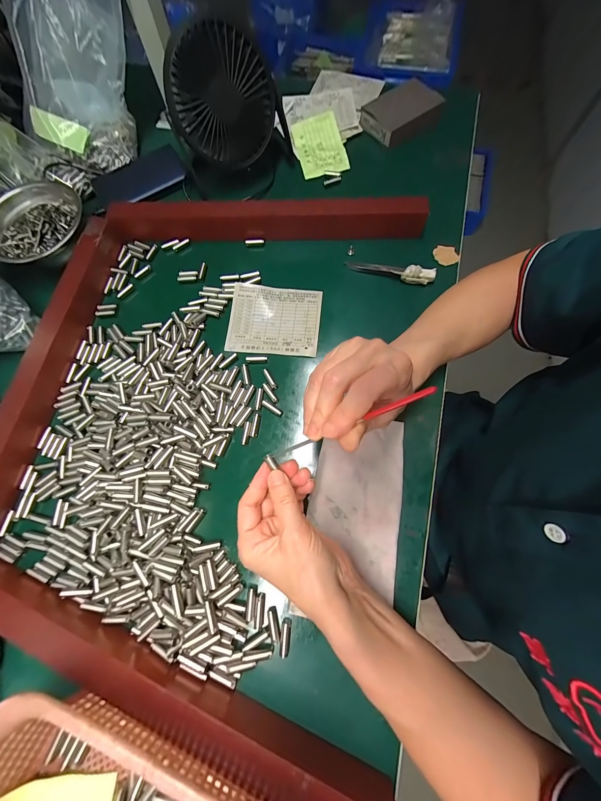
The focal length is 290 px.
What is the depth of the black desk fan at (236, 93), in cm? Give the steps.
Edge pixels: (196, 15), (250, 178)
Actual size ≈ 22.1 cm
Size in pixels = √((250 - 196)² + (178 - 15)²) = 172 px
Depth = focal length · actual size / size in pixels = 290 · 22.1 / 172 = 37.3 cm
